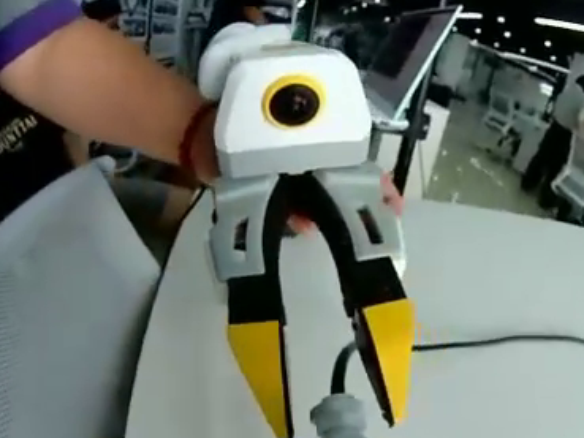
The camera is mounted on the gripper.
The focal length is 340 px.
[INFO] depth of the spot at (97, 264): 1.0 feet.
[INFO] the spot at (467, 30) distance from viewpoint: 13.2 feet.
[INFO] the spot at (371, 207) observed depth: 0.5 feet.
